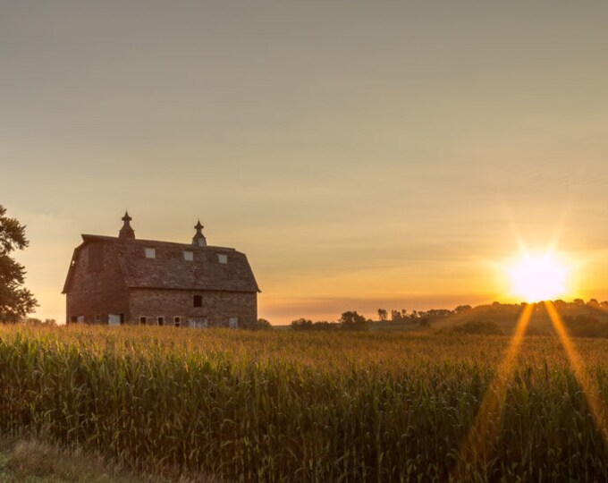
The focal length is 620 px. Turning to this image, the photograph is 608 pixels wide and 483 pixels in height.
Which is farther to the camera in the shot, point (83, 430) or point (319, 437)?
point (83, 430)

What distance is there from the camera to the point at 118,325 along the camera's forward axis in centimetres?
4234

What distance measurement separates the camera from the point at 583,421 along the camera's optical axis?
9.31 meters

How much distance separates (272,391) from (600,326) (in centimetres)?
4363

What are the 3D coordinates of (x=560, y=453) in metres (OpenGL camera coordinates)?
(3.81, -3.14, -9.17)

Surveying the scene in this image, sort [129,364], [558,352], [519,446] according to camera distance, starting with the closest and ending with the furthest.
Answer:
1. [519,446]
2. [129,364]
3. [558,352]

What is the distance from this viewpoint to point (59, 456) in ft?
38.5

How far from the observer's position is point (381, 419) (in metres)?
10.4

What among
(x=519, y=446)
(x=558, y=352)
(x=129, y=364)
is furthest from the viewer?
(x=558, y=352)

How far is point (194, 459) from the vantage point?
12008mm

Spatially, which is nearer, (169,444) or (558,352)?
(169,444)

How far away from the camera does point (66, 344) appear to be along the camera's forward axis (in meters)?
17.3

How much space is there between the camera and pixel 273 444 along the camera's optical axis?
11.2 m

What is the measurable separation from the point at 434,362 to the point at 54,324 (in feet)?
116

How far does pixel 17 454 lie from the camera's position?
11195mm

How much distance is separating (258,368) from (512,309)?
71.2 meters

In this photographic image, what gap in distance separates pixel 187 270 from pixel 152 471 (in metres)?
42.1

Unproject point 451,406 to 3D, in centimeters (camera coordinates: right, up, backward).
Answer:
(248, -278, -1038)

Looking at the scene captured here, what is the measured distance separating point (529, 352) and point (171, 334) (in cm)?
1763

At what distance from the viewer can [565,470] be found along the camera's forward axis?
30.1ft

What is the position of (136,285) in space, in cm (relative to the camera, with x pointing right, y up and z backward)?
(-1303, -344, -4794)

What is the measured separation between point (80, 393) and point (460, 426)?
8196 millimetres
